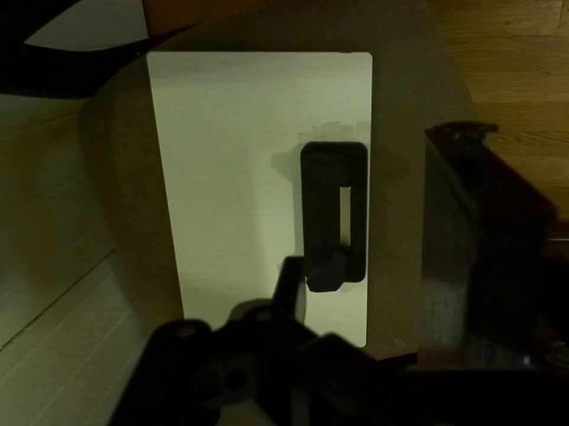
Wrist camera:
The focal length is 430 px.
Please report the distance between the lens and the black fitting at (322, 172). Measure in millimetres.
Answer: 381
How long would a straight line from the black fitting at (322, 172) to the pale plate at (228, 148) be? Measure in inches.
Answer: 3.6
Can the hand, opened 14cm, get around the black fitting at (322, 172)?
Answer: Yes
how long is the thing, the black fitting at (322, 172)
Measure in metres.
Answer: 0.134
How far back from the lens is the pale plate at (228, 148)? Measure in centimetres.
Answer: 39.8
